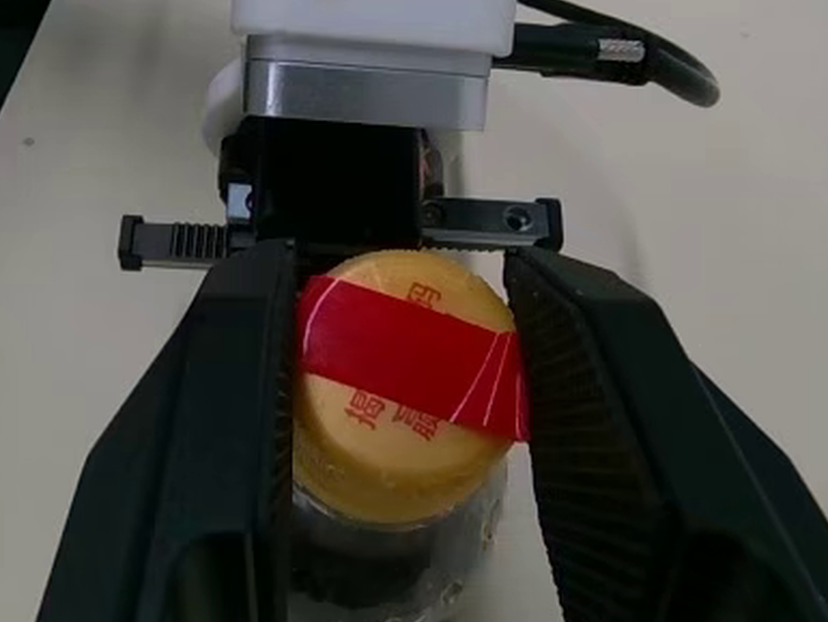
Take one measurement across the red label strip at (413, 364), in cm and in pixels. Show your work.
True size ≈ 1.0 cm
Edges: (402, 402), (431, 310)
Size in pixels = √((431 − 402)² + (402 − 310)²) = 96 px
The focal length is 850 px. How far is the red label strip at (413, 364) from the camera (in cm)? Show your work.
Distance = focal length × true size / size in pixels = 850 × 1.0 / 96 = 8.9 cm
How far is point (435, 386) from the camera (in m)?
0.088
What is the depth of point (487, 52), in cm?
14.6
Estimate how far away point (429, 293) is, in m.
0.092
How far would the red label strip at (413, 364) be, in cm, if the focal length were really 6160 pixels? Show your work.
Distance = focal length × true size / size in pixels = 6160 × 1.0 / 96 = 64.2 cm
